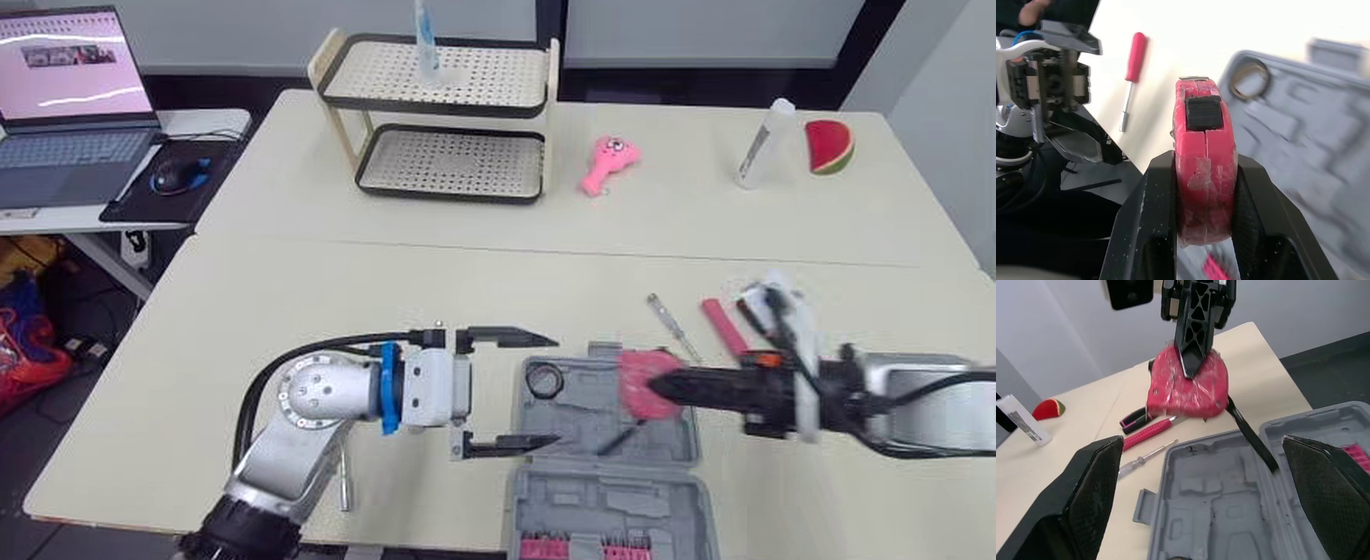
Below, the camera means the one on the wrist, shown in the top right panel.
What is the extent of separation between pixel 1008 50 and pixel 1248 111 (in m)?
0.211

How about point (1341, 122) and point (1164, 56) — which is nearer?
point (1341, 122)

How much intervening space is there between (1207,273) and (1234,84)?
0.623ft

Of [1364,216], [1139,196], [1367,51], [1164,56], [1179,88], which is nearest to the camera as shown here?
[1139,196]

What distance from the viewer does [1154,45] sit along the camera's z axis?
41.2 cm

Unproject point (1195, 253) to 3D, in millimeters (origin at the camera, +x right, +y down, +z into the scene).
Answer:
(13, 114, 244)

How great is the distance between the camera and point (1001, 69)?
0.186 meters

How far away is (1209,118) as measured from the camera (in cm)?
7.7

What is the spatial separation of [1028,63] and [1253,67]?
0.198m

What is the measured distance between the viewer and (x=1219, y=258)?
0.232 m

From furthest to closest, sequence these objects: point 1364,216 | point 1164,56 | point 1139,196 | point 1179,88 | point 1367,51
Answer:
1. point 1164,56
2. point 1367,51
3. point 1364,216
4. point 1179,88
5. point 1139,196

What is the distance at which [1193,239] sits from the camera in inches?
3.14

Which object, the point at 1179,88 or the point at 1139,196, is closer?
the point at 1139,196

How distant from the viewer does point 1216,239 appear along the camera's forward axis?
0.261 ft

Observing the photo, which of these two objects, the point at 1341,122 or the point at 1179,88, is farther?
the point at 1341,122

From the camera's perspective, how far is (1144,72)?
1.376 feet

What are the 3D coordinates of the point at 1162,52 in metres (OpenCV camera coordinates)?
(-0.033, -0.141, 0.391)

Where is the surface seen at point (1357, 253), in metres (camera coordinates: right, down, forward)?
(0.116, 0.076, 0.162)

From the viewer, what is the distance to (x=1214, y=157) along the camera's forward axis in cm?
7.1

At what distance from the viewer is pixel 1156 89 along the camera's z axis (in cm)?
38.4

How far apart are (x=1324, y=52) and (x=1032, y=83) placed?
0.724 feet

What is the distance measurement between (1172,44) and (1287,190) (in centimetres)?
27.8

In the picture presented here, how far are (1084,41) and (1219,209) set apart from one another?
0.171 metres
